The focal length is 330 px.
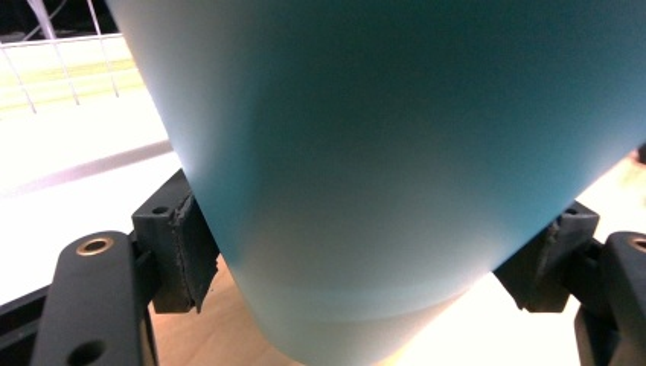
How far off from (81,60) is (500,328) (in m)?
0.385

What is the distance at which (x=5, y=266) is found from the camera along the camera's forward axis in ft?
0.506

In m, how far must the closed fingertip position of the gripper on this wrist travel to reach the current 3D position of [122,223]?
0.139

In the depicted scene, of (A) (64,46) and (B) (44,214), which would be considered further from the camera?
(A) (64,46)

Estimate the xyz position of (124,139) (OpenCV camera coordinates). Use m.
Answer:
(-0.133, -0.029, 0.220)

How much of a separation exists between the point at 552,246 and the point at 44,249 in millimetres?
211

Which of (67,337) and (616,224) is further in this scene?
(616,224)

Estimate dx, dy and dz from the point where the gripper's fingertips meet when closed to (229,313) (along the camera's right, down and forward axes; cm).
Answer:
(-4.9, 6.5, 4.7)

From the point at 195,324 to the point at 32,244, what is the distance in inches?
3.73

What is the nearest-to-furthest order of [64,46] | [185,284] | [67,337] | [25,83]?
[67,337]
[185,284]
[25,83]
[64,46]

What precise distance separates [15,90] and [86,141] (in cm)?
9.7

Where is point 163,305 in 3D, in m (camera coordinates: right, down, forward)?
(-0.039, 0.030, 0.080)

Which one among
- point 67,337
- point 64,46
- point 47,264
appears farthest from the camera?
point 64,46

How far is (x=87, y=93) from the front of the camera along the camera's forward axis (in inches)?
10.34

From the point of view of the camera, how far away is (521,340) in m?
0.167

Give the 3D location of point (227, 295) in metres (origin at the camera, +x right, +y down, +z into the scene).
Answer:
(-0.046, 0.054, 0.160)

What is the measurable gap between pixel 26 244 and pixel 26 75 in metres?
0.183

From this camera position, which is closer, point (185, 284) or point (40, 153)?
point (185, 284)

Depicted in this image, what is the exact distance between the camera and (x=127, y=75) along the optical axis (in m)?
0.291

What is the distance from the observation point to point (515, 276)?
0.084 m

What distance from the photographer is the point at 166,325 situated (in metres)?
0.146

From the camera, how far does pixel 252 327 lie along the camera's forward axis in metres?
0.152

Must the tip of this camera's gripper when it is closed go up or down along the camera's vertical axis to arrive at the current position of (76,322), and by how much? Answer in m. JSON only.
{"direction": "down", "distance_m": 0.027}

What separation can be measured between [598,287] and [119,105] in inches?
11.45

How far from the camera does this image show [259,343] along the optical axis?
0.147 m

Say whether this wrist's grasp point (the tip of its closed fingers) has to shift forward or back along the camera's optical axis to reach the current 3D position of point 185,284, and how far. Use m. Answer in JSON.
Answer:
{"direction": "back", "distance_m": 0.030}

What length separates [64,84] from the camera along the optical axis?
26.7cm
